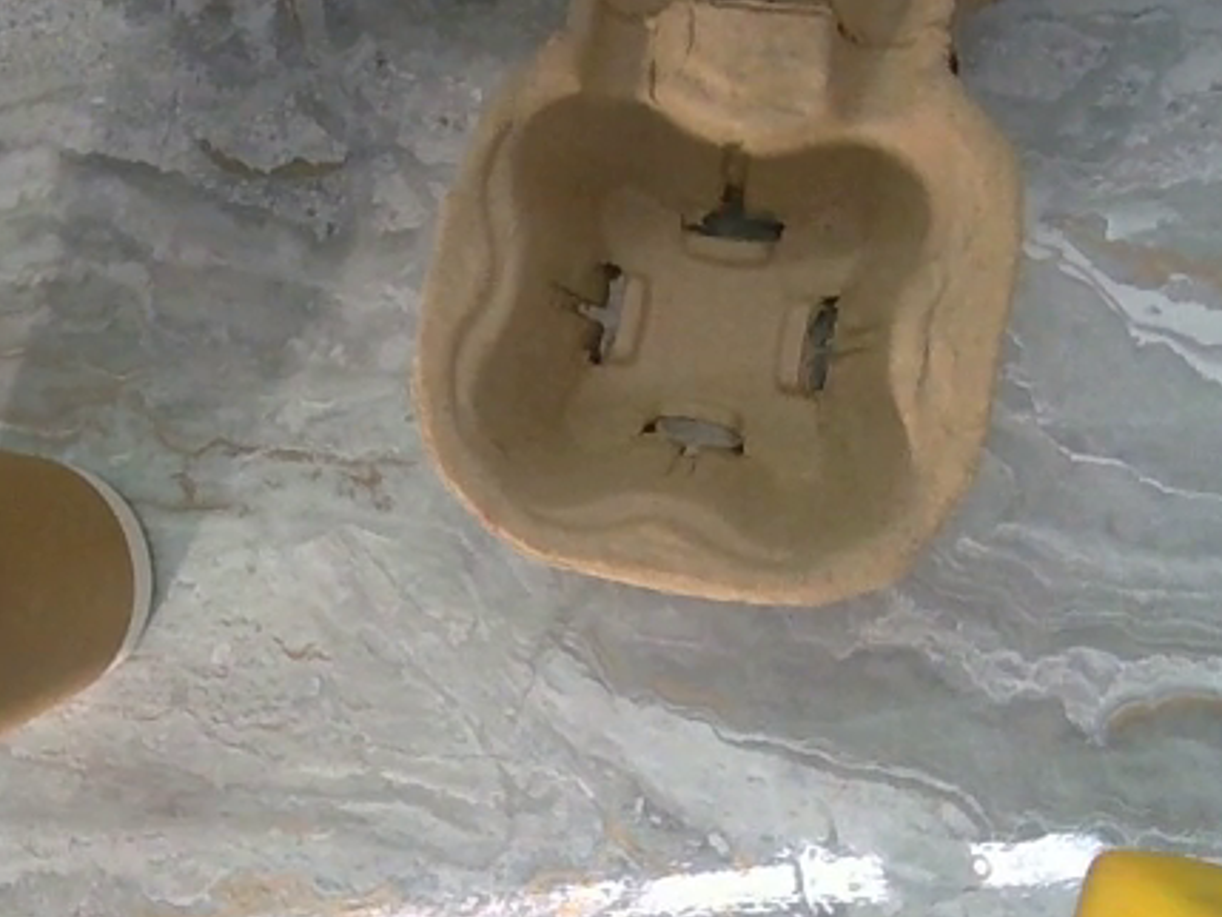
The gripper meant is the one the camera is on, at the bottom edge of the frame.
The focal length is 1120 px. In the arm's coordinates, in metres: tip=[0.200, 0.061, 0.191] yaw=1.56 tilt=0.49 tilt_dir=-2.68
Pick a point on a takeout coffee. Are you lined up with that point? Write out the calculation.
Takeout coffee: at (32, 590)
Spot straight below the gripper: (701, 634)
Offset right in the picture ≈ -0.134 m
Offset up in the picture ≈ 0.017 m
Picture right, in the arm's axes = (cos(yaw), sin(yaw)) = (cos(1.56), sin(1.56)) = (0.011, 1.000)
Picture up, in the arm's axes = (-sin(yaw), cos(yaw)) = (-1.000, 0.011)
Move = offset right × picture right + offset up × picture up = -0.134 × (0.011, 1.000) + 0.017 × (-1.000, 0.011) = (-0.018, -0.134) m
New position = tip + move = (0.200, 0.061) + (-0.018, -0.134) = (0.182, -0.073) m
Distance to move = √((-0.018)² + (-0.134)²) = 0.135 m
Lined up (within 0.02 m)? 0.135 ≥ 0.02, so no
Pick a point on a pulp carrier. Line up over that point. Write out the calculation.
Pulp carrier: at (727, 354)
Spot straight below the gripper: (701, 634)
Offset right in the picture ≈ 0.008 m
Offset up in the picture ≈ 0.064 m
Picture right, in the arm's axes = (cos(yaw), sin(yaw)) = (cos(1.56), sin(1.56)) = (0.011, 1.000)
Picture up, in the arm's axes = (-sin(yaw), cos(yaw)) = (-1.000, 0.011)
Move = offset right × picture right + offset up × picture up = 0.008 × (0.011, 1.000) + 0.064 × (-1.000, 0.011) = (-0.064, 0.009) m
New position = tip + move = (0.200, 0.061) + (-0.064, 0.009) = (0.136, 0.070) m
Distance to move = √((-0.064)² + 0.009²) = 0.065 m
Lined up already (within 0.02 m)? 0.065 ≥ 0.02, so no
